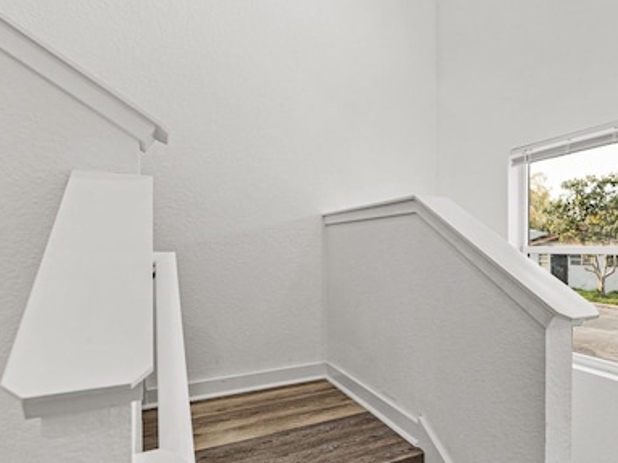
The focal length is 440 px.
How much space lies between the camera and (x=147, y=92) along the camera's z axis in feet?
7.30

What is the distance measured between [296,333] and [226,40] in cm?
155

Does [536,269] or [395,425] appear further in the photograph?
[395,425]

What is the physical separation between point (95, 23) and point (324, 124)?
44.2 inches

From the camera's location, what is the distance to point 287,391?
2.24 meters

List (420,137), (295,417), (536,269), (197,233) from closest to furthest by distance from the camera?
(536,269), (295,417), (197,233), (420,137)

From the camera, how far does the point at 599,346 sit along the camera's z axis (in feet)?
5.93

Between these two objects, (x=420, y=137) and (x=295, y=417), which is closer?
(x=295, y=417)

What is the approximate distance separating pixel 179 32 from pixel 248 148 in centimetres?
62

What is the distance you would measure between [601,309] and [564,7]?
143cm

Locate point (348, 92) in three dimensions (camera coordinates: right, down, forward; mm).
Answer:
(248, -800, 2564)

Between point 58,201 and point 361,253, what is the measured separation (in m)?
1.37

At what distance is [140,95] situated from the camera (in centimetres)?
222

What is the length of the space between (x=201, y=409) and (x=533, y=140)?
2057 mm

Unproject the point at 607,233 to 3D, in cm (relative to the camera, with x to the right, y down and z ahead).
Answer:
(137, 1, 180)

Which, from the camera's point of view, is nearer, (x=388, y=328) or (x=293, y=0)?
(x=388, y=328)

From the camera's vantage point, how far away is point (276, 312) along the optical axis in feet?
7.75

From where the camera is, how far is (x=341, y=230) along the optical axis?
7.29 ft

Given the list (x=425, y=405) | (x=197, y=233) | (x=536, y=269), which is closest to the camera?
(x=536, y=269)

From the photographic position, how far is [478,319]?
1254 mm

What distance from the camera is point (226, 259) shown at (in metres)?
2.29

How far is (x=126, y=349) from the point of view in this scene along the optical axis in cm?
54

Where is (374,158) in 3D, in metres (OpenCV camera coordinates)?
(0.41, -0.43, 2.61)
